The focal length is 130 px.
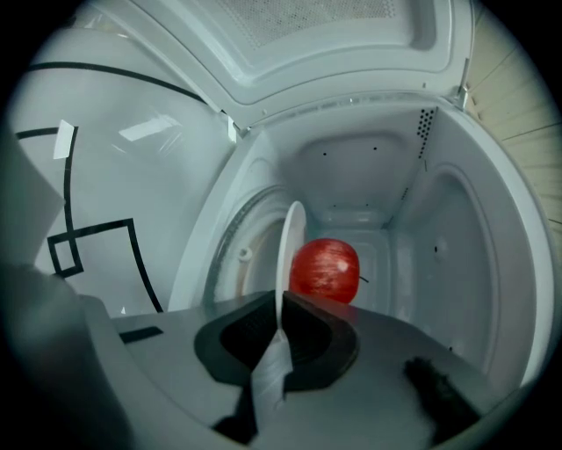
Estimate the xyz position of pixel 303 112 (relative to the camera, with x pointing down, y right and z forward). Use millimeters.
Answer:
(-111, 20, 109)

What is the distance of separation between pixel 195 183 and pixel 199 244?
66mm

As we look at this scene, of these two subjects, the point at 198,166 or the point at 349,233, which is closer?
the point at 198,166

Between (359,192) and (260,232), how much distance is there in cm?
17.8

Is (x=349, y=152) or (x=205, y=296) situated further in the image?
(x=349, y=152)

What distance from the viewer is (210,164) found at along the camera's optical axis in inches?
4.97

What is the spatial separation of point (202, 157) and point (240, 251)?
10.4 centimetres

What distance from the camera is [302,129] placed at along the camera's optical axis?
120 mm

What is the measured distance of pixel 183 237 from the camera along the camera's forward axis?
106mm

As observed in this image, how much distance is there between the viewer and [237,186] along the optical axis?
0.345ft

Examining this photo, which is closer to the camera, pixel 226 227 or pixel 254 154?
pixel 226 227

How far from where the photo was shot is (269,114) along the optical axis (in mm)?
118

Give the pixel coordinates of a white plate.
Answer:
(287, 256)

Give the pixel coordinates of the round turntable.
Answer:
(230, 256)

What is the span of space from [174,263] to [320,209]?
0.832 feet

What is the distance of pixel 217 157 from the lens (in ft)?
0.435

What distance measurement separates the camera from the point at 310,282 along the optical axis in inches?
4.76

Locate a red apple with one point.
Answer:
[325, 272]

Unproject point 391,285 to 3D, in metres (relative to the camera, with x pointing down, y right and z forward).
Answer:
(0.121, 0.215, 0.208)

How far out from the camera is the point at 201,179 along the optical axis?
0.119m
